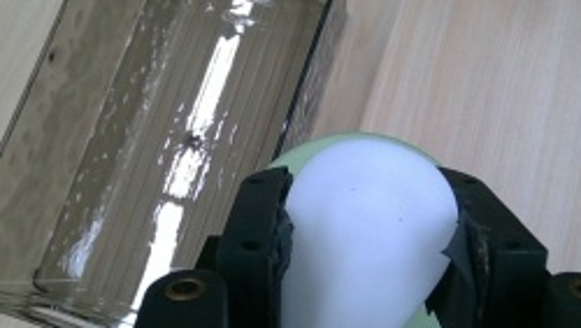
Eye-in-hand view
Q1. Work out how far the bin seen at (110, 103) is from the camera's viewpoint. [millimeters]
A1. The range from the camera to the bin seen at (110, 103) is 371 millimeters.

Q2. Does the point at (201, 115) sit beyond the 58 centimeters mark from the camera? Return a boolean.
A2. False

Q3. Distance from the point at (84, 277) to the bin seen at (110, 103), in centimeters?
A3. The estimated distance from the point at (84, 277) to the bin seen at (110, 103) is 12.4 centimeters.

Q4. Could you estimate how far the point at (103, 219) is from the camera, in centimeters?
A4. The z-distance from the camera to the point at (103, 219) is 35.2 centimeters.

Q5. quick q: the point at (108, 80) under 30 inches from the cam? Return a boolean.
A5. True

